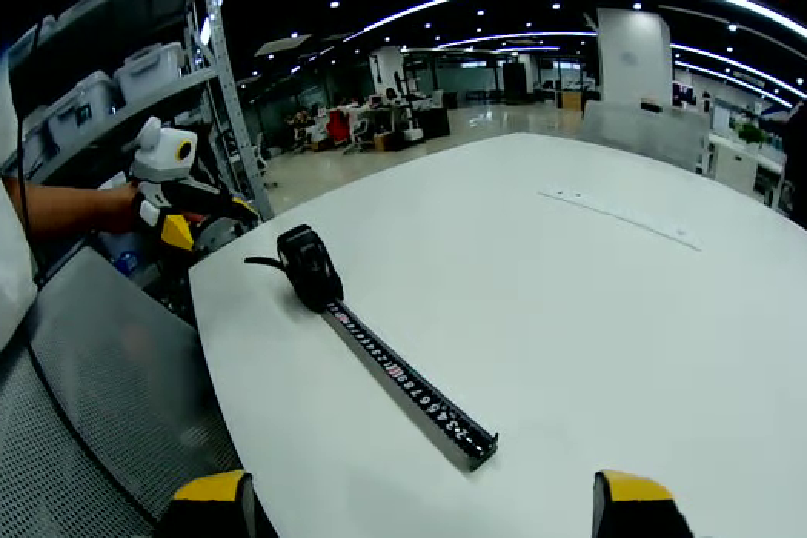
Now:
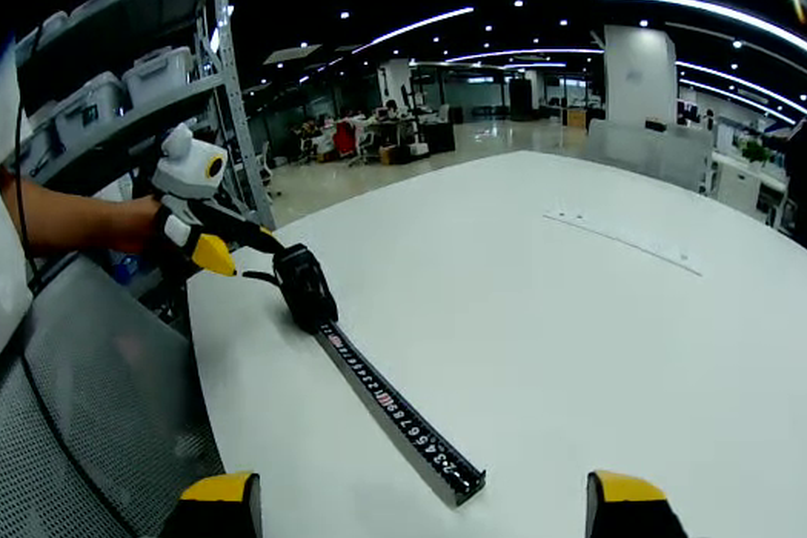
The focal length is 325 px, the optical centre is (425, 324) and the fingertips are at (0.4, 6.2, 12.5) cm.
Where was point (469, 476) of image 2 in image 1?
[481, 440]
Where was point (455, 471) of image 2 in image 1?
[468, 436]
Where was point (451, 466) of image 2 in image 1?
[463, 432]
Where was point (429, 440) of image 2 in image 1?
[440, 408]
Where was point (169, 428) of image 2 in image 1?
[179, 413]
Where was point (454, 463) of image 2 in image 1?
[466, 429]
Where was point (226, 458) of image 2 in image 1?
[237, 442]
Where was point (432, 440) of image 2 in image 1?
[444, 407]
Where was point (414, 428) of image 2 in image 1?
[425, 396]
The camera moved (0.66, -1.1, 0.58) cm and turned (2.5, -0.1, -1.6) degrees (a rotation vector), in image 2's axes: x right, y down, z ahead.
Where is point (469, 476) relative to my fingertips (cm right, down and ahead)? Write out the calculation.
Same point in image 1: (481, 440)
Lens distortion: too large to triangulate
Depth: about 18.9 cm
Right of the camera: about 2.8 cm
Down from the camera: about 9.6 cm
From the fingertips = (right, down, depth) - fingertips = (2.8, 9.6, 18.9) - (0.4, 6.2, 12.5) = (2.4, 3.4, 6.4) cm
Between the fingers? no
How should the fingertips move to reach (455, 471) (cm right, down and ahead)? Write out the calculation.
Same point in image 1: (468, 436)
Lens distortion: too large to triangulate
Depth: about 19.4 cm
Right of the camera: about 1.9 cm
Down from the camera: about 9.4 cm
From the fingertips = (right, down, depth) - fingertips = (1.9, 9.4, 19.4) - (0.4, 6.2, 12.5) = (1.5, 3.2, 6.9) cm
Between the fingers? no
